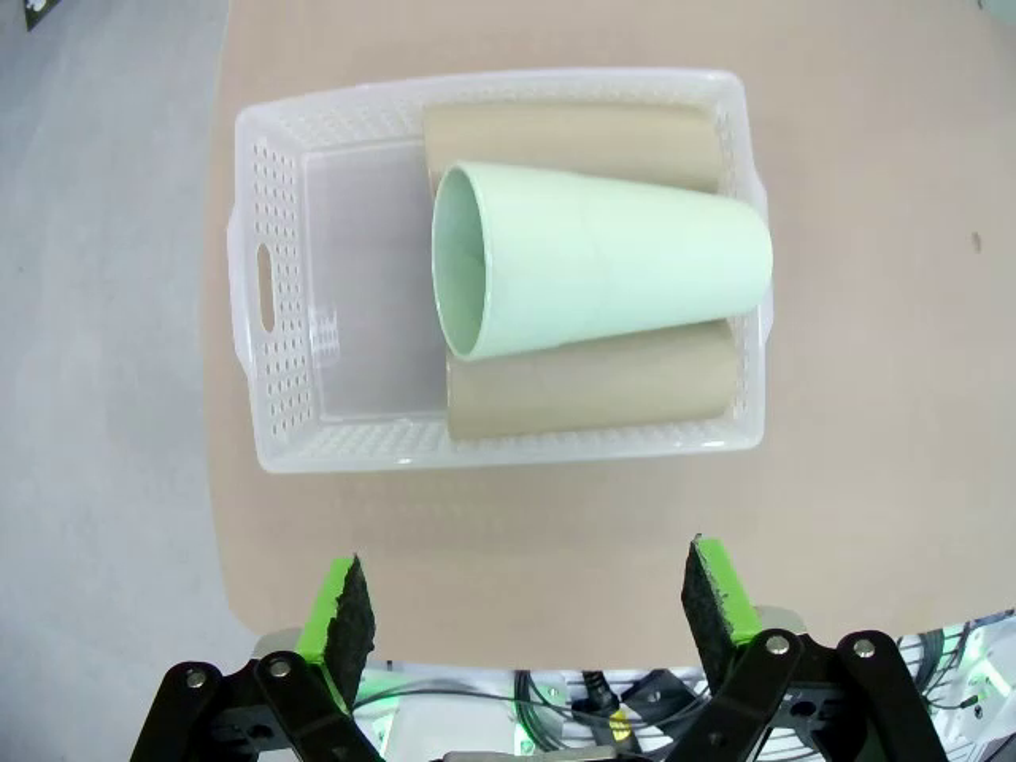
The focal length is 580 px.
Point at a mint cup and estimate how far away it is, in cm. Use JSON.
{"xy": [548, 257], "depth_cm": 21.7}
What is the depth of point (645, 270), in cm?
23.9
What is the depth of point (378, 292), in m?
0.368
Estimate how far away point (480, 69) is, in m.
0.339
